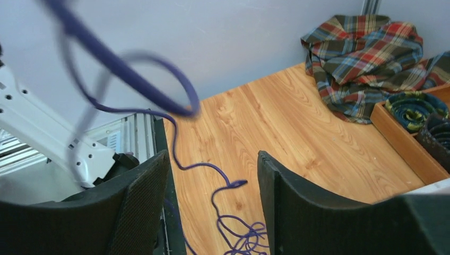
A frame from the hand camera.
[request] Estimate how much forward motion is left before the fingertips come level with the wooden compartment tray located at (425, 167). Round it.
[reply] 11 centimetres
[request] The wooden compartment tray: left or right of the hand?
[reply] right
